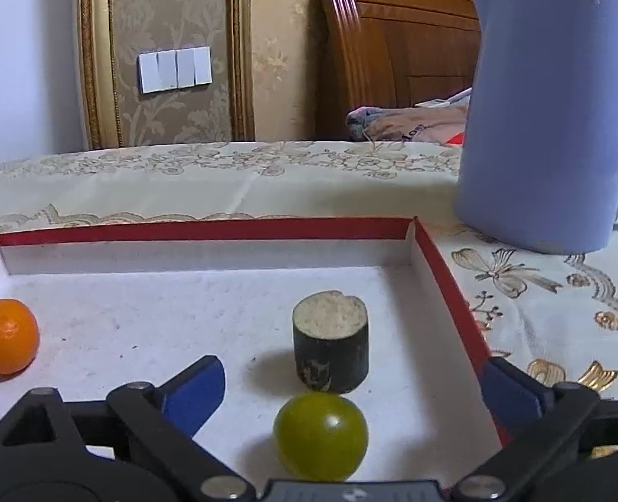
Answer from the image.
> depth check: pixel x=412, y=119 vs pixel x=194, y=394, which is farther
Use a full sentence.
Out of pixel x=412, y=119 and pixel x=194, y=394, the one further from the camera is pixel x=412, y=119.
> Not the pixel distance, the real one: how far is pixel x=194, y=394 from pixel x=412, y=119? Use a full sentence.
The segment joining pixel x=194, y=394 and pixel x=412, y=119 has a length of 41.5 inches.
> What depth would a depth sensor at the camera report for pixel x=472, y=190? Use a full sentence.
From the viewpoint of this photo, pixel x=472, y=190 is 13.4 inches away.
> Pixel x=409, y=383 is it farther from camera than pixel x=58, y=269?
nope
